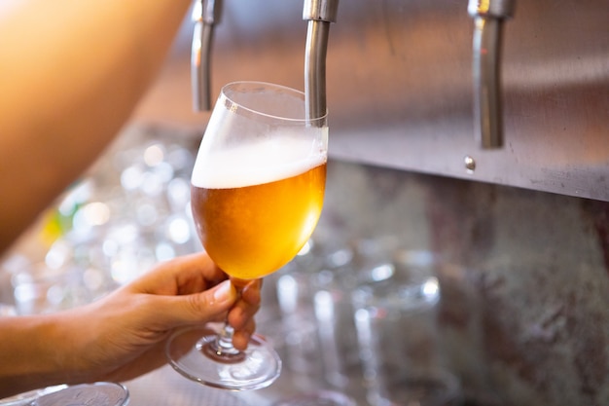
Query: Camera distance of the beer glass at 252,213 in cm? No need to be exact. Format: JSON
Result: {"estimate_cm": 66}
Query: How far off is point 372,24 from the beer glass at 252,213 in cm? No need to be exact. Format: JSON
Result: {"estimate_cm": 20}
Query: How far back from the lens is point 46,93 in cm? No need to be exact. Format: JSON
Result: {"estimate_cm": 64}
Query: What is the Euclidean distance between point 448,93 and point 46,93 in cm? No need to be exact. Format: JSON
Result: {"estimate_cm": 26}
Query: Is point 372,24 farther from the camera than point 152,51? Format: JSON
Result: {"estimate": true}
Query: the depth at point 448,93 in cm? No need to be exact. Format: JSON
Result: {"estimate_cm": 74}
